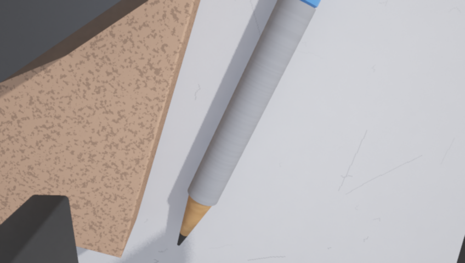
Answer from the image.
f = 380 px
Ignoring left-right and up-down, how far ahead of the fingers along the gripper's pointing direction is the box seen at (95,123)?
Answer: It's 58 millimeters.
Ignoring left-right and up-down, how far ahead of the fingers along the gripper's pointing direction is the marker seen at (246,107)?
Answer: It's 76 millimeters.
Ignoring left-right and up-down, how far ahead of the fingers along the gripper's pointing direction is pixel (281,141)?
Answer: It's 92 millimeters.
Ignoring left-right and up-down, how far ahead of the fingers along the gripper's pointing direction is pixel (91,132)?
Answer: It's 58 millimeters.
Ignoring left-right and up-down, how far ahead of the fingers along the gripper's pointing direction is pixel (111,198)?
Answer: It's 57 millimeters.
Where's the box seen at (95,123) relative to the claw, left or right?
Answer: Looks like left.
